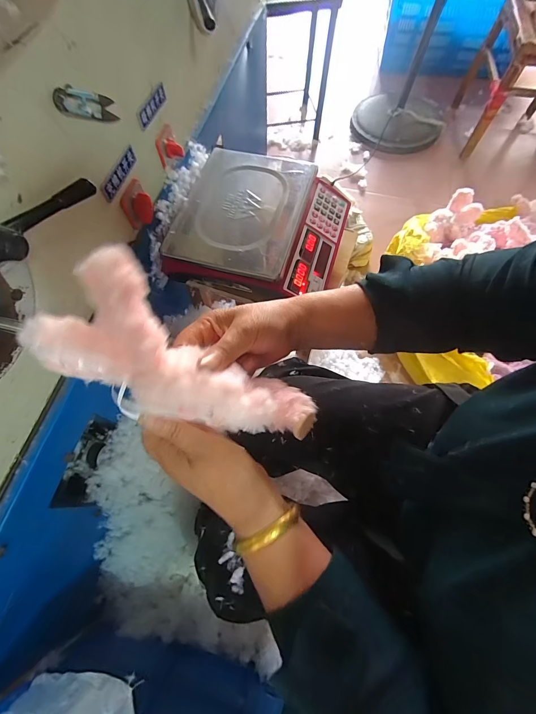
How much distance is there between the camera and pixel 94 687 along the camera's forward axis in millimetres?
400

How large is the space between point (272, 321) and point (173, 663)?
2.555 feet

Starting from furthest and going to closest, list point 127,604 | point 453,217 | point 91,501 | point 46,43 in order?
point 453,217
point 127,604
point 91,501
point 46,43

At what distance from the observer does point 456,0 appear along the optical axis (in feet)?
4.635

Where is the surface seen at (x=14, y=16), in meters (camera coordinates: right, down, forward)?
(-0.230, -0.309, 0.289)

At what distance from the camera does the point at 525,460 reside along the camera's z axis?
0.181 meters

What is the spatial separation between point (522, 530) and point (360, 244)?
1.122 m

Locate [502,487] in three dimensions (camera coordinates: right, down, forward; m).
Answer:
(0.140, 0.078, 0.189)

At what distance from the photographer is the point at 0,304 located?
1.098 ft

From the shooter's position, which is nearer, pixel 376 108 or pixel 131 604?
pixel 131 604

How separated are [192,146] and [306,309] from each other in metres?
0.557

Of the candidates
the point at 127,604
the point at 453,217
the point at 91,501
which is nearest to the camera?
the point at 91,501

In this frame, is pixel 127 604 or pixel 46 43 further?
pixel 127 604

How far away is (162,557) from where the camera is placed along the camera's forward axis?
70.6 centimetres

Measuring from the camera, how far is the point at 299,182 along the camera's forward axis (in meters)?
0.631

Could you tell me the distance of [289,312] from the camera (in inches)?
11.58

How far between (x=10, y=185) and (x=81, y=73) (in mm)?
180

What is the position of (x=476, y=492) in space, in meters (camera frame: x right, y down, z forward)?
(0.133, 0.086, 0.202)

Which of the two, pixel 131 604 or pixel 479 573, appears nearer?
pixel 479 573

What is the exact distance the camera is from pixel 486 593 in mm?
177

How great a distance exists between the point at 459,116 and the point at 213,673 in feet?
7.700

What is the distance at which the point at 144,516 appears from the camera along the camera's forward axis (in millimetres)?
657

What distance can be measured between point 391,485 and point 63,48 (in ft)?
1.915
